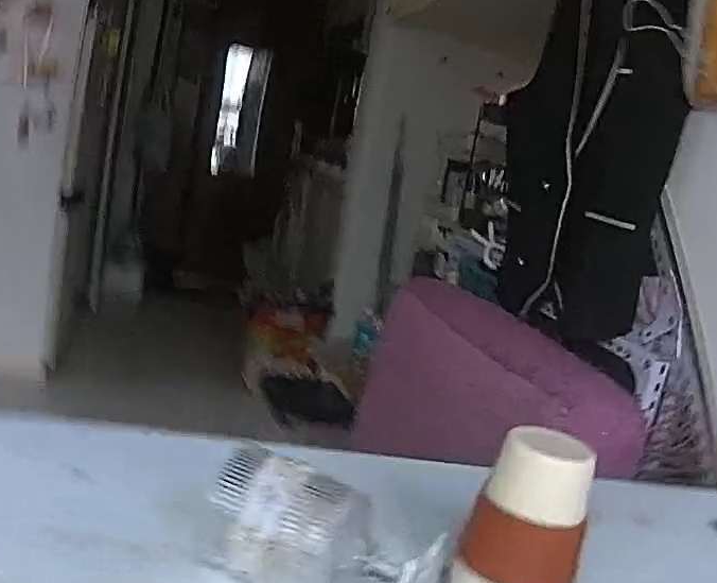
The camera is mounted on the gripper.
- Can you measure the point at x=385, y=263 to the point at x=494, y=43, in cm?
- The distance is about 84.5 cm.
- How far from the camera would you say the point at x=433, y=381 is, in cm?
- The point at x=433, y=381 sits about 126.6 cm away.
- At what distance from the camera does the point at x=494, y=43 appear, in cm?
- Maybe 251.9 cm.
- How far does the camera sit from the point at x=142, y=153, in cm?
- It's roughly 417.4 cm from the lens.
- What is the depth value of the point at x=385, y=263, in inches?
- I'd estimate 107.0 in.
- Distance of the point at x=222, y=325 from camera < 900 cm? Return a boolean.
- true
